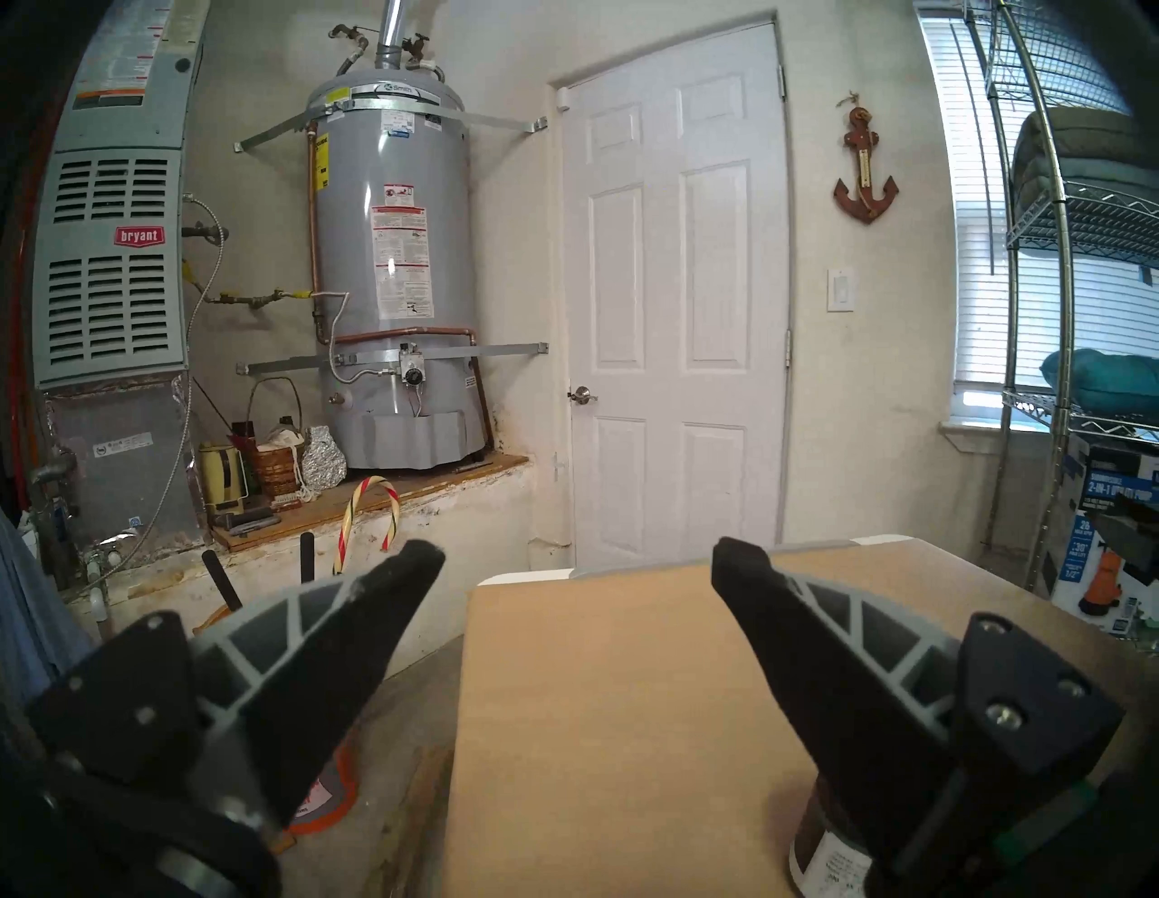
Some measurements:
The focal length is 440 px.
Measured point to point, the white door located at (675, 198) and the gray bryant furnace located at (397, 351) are 1047 mm apart.
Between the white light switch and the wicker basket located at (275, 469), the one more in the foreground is the white light switch.
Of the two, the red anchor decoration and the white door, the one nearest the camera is the red anchor decoration.
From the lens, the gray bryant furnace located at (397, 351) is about 1454 mm away.
